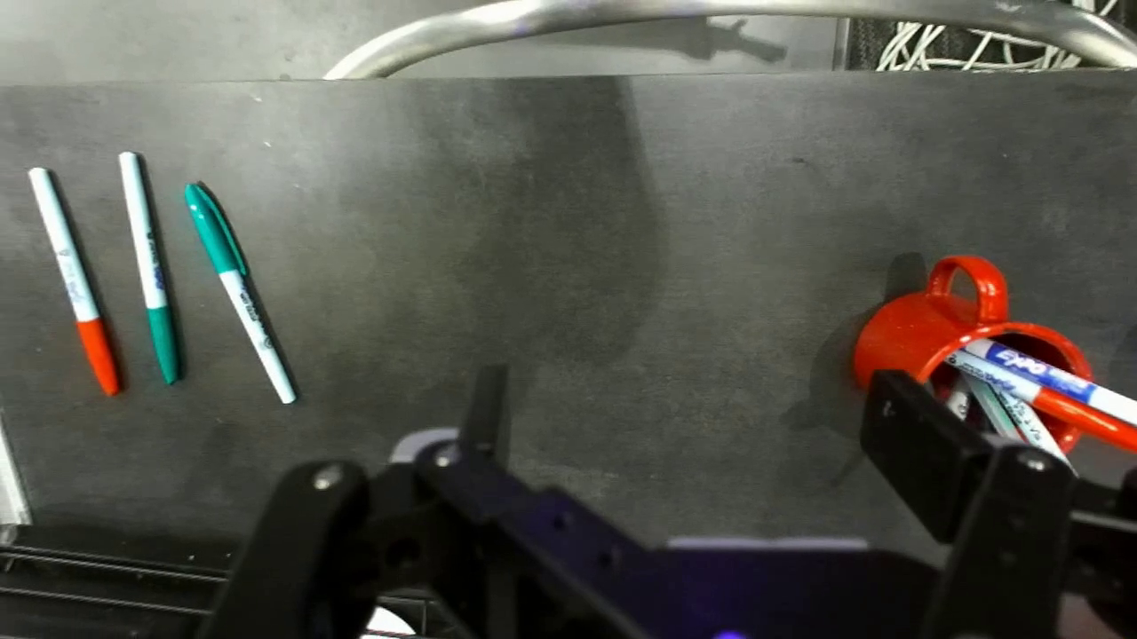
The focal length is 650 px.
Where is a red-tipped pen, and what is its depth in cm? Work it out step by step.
Pixel: (75, 279)
Edges: (40, 168), (112, 396)
Apparent size = sqrt((112 - 40)**2 + (396 - 168)**2) = 239 px
Real size ~ 14.1 cm
Distance = focal length * real size / apparent size = 650 * 14.1 / 239 = 38.3 cm
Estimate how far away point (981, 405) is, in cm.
34.7
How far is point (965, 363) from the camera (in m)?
0.341
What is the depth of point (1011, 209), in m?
0.371
